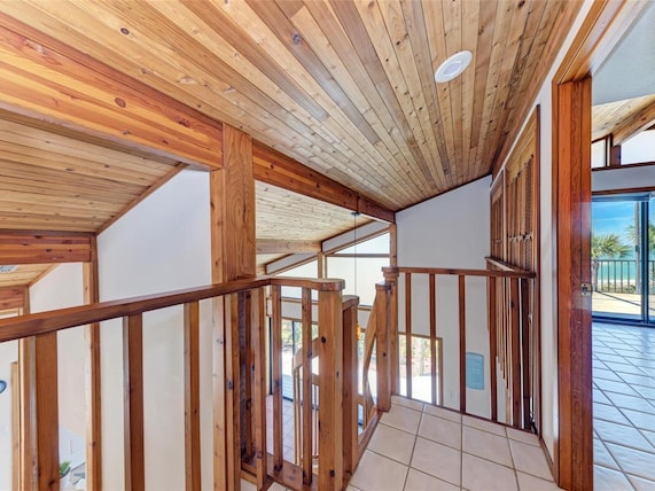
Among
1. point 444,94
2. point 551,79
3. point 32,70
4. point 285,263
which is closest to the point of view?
point 32,70

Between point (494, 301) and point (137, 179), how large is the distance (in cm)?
329

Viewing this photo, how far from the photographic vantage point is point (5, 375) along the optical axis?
321 cm

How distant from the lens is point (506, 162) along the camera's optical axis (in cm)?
291

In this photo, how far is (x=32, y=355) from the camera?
28.1 inches

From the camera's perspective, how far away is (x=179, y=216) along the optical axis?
1.95 metres

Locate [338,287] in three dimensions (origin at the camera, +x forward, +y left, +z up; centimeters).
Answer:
(122, -5, -18)

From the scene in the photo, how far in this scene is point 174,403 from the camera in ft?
6.43

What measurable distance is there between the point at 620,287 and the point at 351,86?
5580 millimetres

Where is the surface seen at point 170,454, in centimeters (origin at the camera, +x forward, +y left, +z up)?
(199, 110, -147)

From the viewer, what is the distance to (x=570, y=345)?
1.25m

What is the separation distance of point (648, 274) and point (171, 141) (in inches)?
243

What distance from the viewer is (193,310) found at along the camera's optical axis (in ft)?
3.84

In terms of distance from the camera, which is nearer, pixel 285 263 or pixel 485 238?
pixel 485 238

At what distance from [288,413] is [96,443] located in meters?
3.83

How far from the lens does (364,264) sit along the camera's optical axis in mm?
6148

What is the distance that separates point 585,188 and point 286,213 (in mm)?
2889

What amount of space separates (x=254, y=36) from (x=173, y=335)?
6.19 feet

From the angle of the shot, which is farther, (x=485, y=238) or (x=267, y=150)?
(x=485, y=238)

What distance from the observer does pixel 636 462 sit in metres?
1.39

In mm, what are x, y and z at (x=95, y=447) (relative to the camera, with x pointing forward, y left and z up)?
(1681, 1371, -1199)

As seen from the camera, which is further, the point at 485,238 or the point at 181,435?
the point at 485,238

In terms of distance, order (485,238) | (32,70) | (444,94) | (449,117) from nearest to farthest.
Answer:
(32,70) → (444,94) → (449,117) → (485,238)
